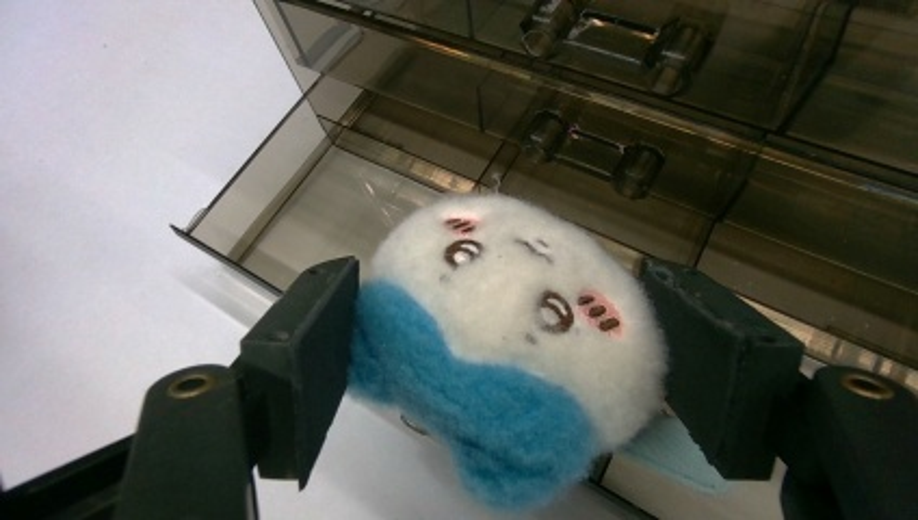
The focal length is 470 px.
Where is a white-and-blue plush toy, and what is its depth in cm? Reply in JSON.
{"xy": [503, 347], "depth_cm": 7.1}
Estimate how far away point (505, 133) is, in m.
0.14
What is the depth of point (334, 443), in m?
0.15
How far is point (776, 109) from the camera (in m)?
0.09
